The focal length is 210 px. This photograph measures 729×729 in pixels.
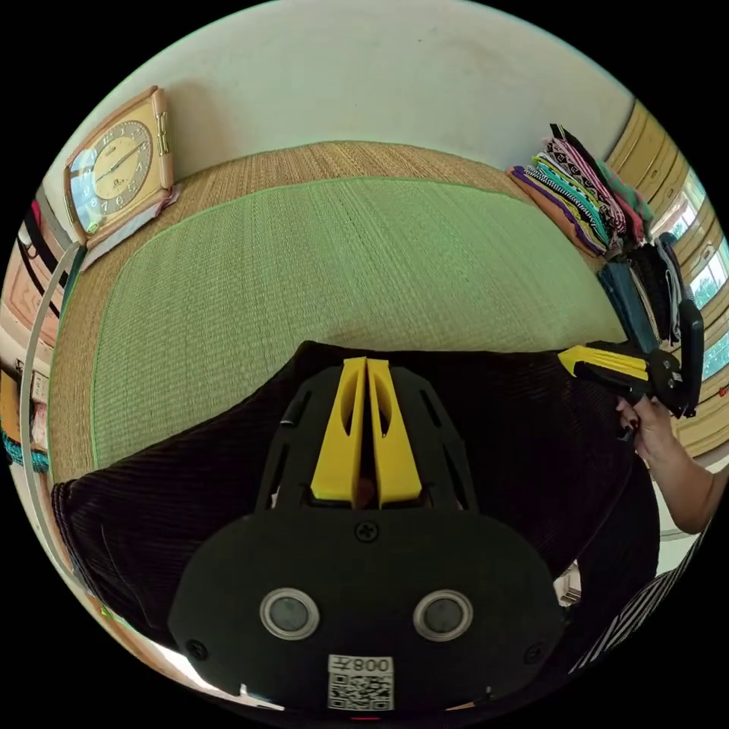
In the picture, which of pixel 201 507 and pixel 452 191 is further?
pixel 452 191

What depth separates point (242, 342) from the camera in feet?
0.852

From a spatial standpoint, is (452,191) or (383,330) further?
(452,191)

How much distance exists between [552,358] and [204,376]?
0.529 metres

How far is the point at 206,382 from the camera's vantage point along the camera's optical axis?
0.779 feet

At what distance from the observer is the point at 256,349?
25.9cm

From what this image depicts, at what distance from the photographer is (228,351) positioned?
0.833ft

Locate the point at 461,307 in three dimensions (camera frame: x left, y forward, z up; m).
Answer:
(-0.152, 0.323, 0.106)

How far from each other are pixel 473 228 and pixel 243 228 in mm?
509

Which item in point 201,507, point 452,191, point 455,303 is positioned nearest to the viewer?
point 201,507

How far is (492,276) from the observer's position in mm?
361

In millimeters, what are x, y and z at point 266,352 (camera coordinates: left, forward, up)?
(132, 260, 26)

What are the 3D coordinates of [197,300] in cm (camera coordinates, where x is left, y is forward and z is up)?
(27.8, 26.9, 11.8)

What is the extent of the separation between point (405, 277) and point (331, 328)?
0.496ft

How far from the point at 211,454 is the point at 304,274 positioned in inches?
10.85

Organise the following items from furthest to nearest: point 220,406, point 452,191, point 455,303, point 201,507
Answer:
1. point 452,191
2. point 455,303
3. point 220,406
4. point 201,507

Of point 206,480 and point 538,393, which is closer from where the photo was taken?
point 206,480

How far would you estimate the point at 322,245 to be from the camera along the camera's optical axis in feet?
1.070

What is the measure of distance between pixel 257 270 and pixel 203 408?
0.225 meters

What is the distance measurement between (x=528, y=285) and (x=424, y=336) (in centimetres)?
32.7

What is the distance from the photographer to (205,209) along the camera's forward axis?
0.333 m

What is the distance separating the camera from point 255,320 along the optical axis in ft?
0.892

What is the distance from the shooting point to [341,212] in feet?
1.180
